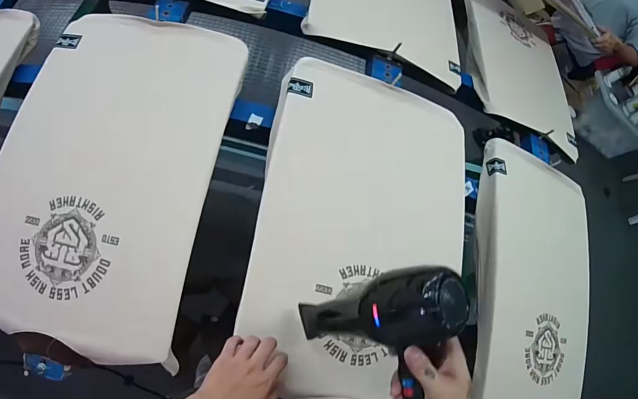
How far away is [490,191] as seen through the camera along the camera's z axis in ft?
2.756

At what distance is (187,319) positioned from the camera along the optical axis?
2.468 ft

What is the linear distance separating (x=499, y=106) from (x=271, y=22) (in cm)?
62.6

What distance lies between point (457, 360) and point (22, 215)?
66.8cm

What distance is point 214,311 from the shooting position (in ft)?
2.549

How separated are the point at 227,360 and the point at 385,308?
0.746 ft

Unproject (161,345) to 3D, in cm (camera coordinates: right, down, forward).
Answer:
(-23.5, 21.4, 50.4)

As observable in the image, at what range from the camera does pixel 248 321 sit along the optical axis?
1.859ft

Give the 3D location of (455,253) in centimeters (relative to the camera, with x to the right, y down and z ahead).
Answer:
(26.9, 9.9, 71.0)

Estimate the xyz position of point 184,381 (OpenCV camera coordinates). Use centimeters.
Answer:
(-25.8, 34.7, 63.9)

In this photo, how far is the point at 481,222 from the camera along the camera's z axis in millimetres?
847

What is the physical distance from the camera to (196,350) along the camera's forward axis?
67.2 centimetres

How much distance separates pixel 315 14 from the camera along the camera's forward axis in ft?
2.717

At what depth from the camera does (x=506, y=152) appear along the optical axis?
34.00 inches

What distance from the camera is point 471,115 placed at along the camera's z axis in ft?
6.202

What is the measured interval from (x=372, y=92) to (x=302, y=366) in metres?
0.564
